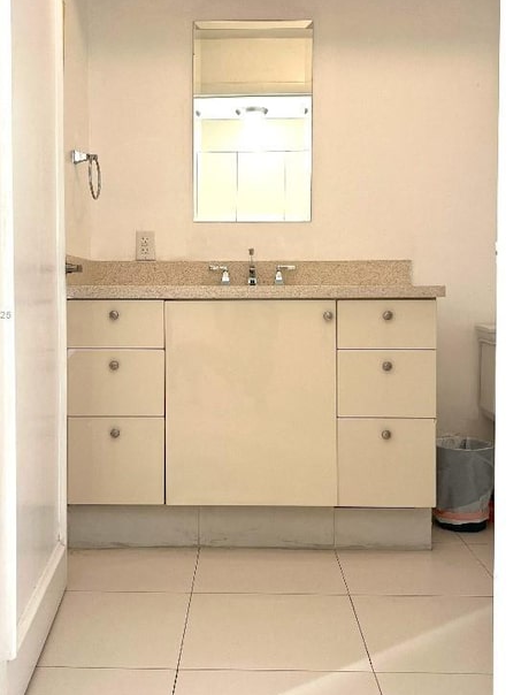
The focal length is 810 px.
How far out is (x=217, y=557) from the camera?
2.71 meters

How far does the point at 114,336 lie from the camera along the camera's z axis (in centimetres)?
269

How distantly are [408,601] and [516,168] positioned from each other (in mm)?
1435

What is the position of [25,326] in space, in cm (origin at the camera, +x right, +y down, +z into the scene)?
(-50, -4, 169)

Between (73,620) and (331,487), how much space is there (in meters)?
0.97

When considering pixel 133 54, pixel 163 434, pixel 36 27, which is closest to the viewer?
pixel 36 27

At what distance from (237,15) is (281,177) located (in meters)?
0.68

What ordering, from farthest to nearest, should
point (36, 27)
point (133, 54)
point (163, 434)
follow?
point (133, 54) > point (163, 434) > point (36, 27)

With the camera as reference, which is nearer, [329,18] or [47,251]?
[47,251]

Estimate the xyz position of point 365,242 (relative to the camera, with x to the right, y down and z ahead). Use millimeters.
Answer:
(425, -429, 3298)

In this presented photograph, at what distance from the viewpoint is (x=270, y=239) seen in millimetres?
3285

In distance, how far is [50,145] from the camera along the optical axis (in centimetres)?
204

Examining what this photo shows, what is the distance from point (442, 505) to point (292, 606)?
93 centimetres

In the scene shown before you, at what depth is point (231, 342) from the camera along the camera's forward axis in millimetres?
2699

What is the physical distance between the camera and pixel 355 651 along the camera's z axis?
1997 millimetres

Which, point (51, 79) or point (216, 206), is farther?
point (216, 206)

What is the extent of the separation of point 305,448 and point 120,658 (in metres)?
1.00

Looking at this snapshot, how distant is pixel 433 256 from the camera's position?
3.31 meters

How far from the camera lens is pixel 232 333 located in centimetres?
270

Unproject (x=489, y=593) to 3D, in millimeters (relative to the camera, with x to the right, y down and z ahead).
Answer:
(655, 703, 2384)

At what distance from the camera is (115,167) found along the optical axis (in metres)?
3.24

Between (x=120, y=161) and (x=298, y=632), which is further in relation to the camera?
(x=120, y=161)

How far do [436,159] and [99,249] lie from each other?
141 cm
